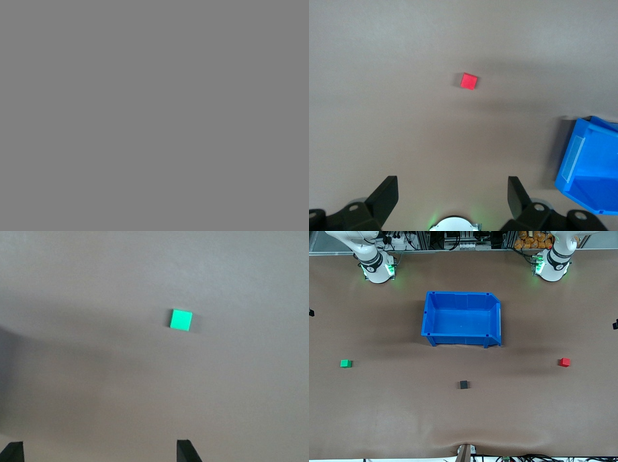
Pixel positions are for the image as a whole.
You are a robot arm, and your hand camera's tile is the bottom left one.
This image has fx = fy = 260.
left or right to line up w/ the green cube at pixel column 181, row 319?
right
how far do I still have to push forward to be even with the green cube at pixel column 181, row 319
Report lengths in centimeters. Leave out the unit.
34.6
